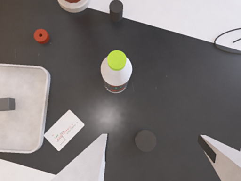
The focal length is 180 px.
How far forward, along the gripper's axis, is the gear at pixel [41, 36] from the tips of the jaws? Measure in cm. I'd say 36.4 cm.
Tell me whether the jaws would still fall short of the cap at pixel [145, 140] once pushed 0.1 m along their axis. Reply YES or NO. YES.
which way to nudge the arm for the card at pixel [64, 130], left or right Easy: left.
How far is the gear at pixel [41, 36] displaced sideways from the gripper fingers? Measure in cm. Around 23.1 cm to the left.
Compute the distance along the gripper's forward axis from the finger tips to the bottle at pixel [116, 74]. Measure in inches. The bottle at pixel [116, 74]: 6.9 in.
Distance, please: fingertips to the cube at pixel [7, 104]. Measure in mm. I estimate 392 mm.
